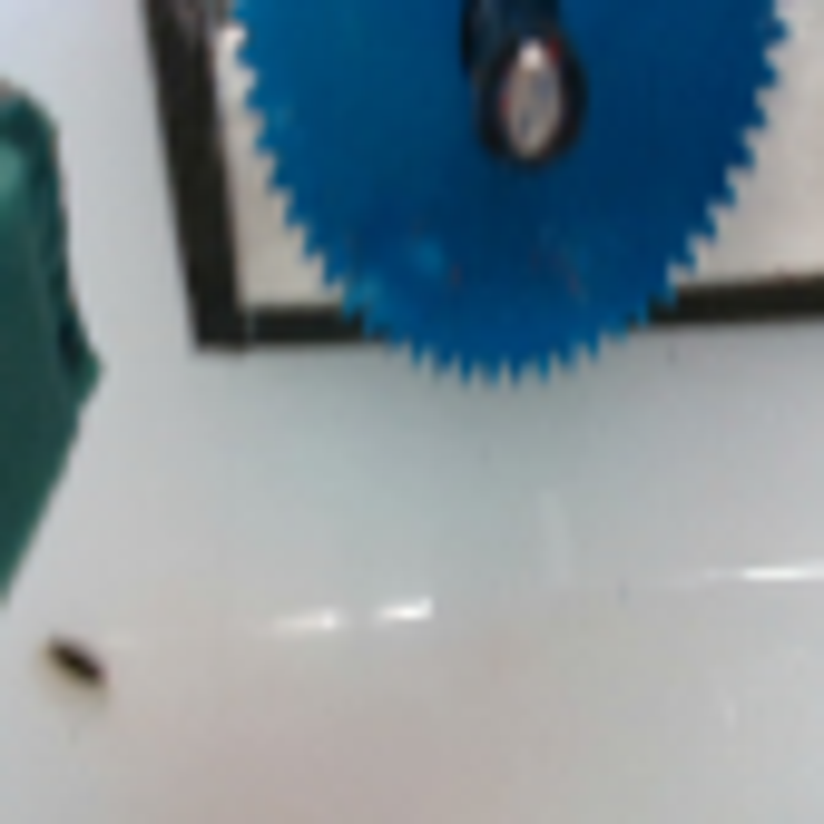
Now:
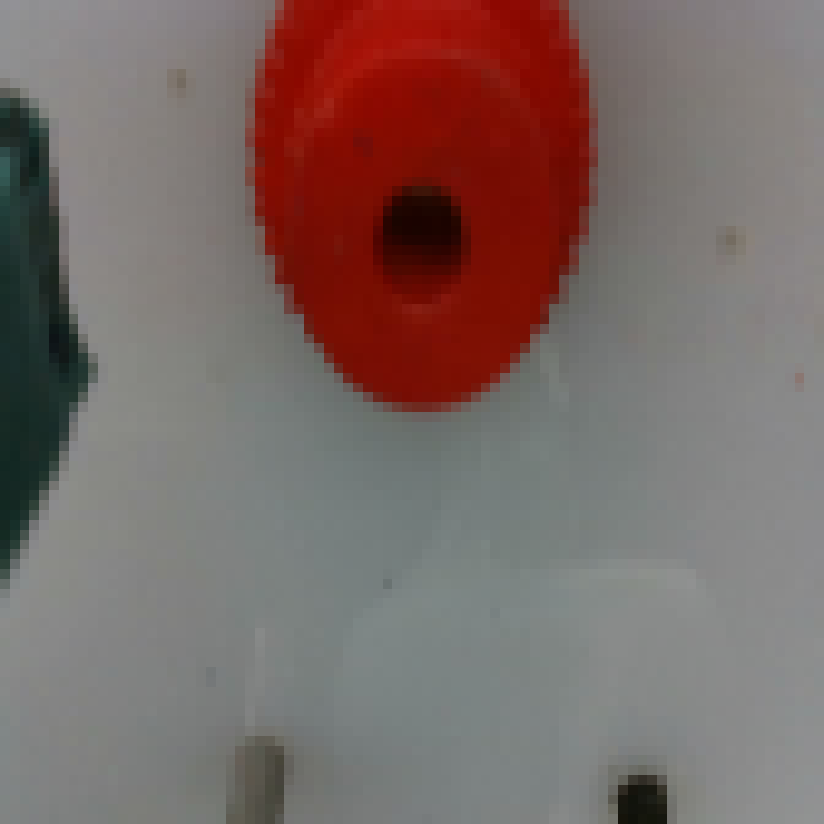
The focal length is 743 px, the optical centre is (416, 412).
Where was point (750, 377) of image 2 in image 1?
out of view
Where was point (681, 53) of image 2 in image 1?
out of view
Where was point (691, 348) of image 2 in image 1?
out of view
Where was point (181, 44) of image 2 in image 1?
out of view
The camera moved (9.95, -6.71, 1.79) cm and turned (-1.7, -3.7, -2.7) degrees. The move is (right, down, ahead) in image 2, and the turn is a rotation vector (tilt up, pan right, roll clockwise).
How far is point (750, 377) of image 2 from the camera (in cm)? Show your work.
Same point in image 1: out of view, so can't triangulate
Estimated depth ≈ 24.5 cm
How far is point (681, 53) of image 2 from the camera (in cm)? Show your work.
Same point in image 1: out of view, so can't triangulate
Estimated depth ≈ 21.1 cm
